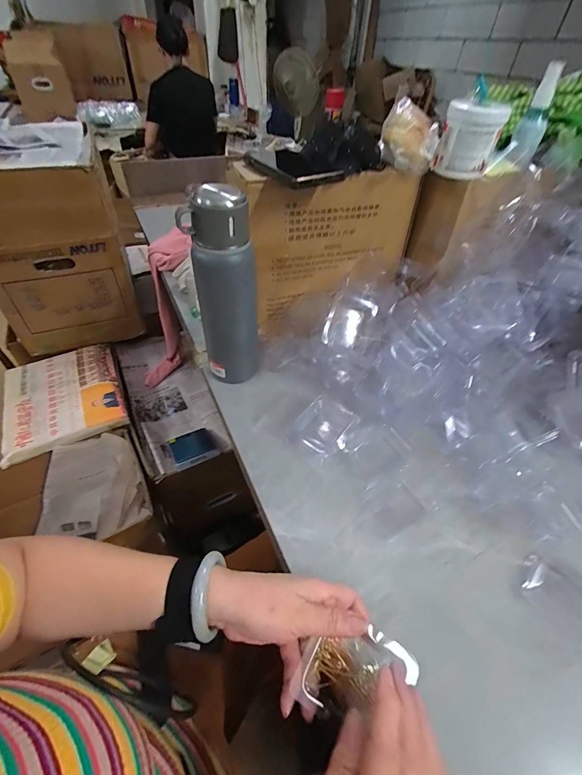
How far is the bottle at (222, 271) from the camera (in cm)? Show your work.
Opposite edges: (208, 183), (232, 384)
Real span ≈ 28.6 cm
Apparent span = √((232 - 208)² + (384 - 183)²) = 202 px
Focal length ≈ 340 px
Depth = focal length · real span / apparent span = 340 · 28.6 / 202 = 48.1 cm
